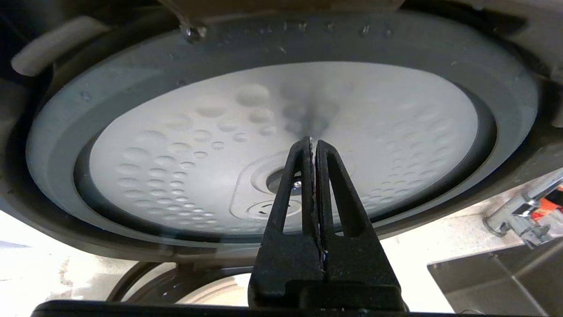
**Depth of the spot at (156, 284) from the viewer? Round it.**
29 centimetres

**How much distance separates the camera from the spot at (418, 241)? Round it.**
58 centimetres

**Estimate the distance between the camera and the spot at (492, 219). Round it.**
66 centimetres

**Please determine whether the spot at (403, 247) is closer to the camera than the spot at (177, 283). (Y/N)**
N

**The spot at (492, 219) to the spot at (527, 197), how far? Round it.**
10 centimetres

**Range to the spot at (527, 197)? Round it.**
59 centimetres

